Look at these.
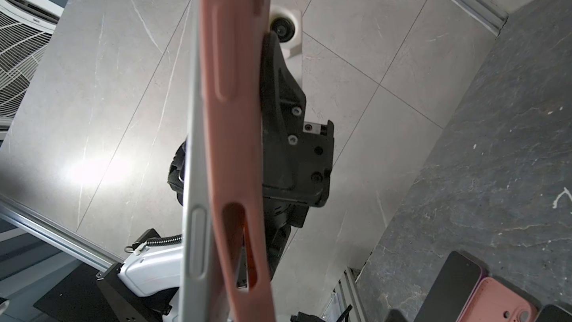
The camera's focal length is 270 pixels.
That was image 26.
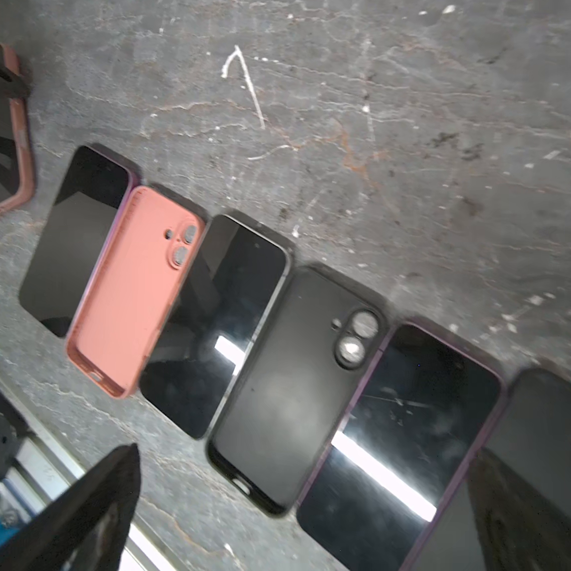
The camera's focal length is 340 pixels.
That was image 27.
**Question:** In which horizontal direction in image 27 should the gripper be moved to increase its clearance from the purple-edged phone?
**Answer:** left

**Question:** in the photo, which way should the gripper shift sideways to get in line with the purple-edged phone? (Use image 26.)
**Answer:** right

